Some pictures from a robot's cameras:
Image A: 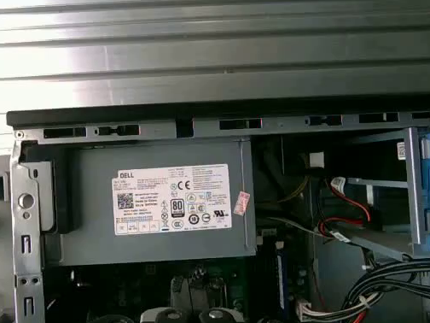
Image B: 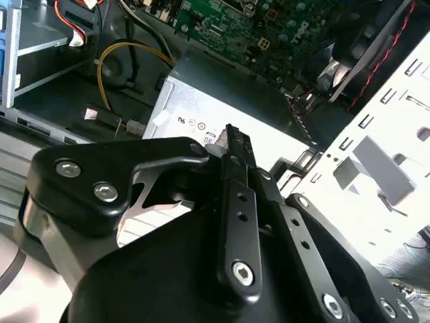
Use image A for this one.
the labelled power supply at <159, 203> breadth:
8cm.
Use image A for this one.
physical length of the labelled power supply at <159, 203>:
11cm.
